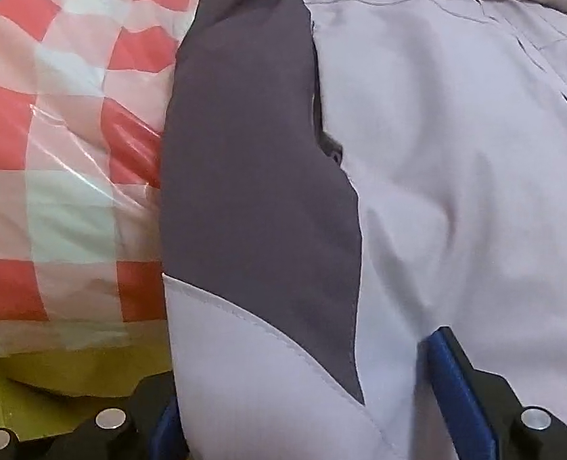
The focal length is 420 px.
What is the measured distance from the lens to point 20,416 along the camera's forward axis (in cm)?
37.4

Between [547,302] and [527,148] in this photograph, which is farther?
[527,148]

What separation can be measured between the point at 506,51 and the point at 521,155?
0.123 m

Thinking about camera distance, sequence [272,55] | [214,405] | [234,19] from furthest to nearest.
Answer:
[234,19] > [272,55] > [214,405]

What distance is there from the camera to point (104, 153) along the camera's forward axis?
8.79 inches

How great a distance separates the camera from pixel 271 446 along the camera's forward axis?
0.083 m

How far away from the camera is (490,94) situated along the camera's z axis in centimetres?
22.9

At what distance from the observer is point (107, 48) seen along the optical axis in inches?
10.28

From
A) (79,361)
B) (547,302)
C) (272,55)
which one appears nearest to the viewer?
(547,302)

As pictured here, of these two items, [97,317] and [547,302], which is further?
[97,317]

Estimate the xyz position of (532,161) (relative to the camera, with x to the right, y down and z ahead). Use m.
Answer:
(0.137, -0.038, 0.200)

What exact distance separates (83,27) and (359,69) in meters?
0.204

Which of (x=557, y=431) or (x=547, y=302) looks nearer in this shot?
(x=557, y=431)

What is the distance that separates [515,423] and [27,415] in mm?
506

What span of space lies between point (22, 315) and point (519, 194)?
302 mm

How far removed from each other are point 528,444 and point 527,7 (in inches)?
17.04

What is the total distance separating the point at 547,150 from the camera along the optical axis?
0.680ft

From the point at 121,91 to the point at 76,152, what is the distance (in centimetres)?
5.3

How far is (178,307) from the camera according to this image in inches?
4.12

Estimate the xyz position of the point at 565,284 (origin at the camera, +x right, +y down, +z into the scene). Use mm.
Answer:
(130, 26, 161)

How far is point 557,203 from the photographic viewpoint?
0.186 meters

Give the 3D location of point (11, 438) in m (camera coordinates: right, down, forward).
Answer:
(-0.058, 0.043, 0.066)

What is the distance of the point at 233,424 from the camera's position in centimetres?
8.5
